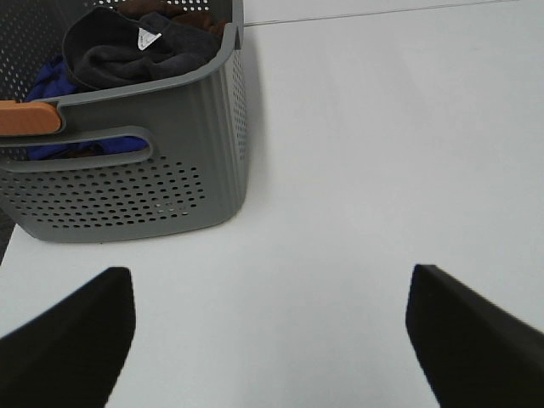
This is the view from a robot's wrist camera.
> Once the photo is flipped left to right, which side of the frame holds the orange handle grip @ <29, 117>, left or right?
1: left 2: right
2
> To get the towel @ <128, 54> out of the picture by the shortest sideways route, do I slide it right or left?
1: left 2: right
1
